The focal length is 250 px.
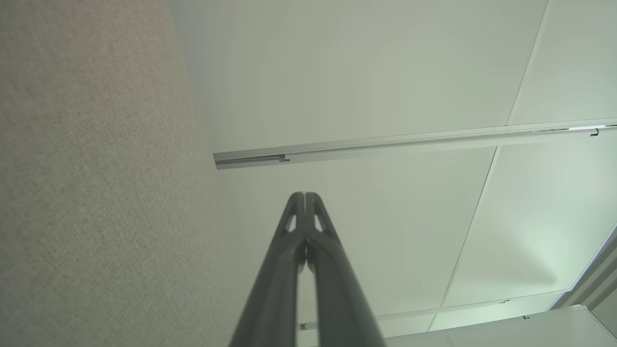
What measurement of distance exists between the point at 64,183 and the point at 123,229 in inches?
2.32

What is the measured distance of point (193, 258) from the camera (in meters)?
0.304

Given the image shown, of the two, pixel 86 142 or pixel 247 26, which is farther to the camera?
pixel 247 26

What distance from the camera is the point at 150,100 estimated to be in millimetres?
252

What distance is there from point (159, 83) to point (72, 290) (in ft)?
0.713

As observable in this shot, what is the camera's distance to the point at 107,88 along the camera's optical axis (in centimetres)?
19.3

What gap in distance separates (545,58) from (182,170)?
83.4cm

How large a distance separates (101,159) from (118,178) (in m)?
0.021

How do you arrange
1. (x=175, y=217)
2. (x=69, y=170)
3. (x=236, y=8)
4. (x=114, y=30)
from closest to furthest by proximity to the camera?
(x=69, y=170) < (x=114, y=30) < (x=175, y=217) < (x=236, y=8)

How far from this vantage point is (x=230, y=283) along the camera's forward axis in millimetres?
448

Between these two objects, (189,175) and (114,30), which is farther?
(189,175)

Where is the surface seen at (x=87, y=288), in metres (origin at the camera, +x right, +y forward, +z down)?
(-0.150, 0.157, 0.078)

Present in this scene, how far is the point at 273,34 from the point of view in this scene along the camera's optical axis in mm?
520

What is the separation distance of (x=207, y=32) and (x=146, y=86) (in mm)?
343

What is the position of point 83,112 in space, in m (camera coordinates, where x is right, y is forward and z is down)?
(-0.159, 0.168, -0.043)

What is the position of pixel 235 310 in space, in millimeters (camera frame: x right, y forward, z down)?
(-137, 445, 256)

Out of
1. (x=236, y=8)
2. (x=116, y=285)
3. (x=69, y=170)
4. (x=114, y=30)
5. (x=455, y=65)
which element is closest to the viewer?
(x=69, y=170)

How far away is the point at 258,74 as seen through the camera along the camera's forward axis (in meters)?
0.555

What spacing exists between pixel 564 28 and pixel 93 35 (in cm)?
88.3

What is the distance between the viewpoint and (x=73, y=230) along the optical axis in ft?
0.498

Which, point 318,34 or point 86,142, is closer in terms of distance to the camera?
point 86,142

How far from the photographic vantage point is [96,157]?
175 mm

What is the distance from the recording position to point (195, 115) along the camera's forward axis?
37.3 cm
